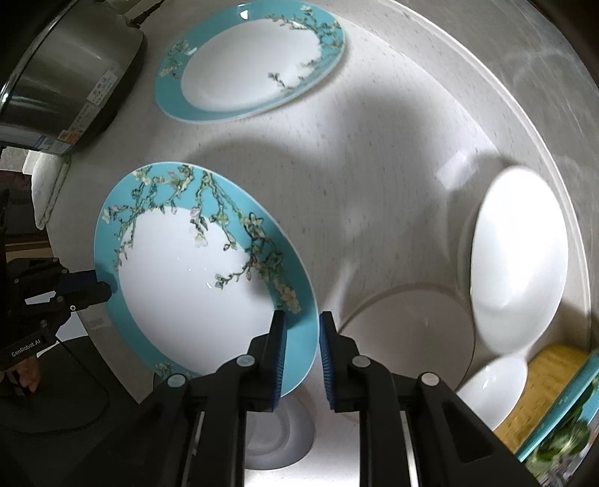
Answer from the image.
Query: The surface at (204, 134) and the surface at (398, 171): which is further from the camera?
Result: surface at (204, 134)
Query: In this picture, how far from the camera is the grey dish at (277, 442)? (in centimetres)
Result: 22.7
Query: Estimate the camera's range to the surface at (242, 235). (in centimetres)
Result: 13.7
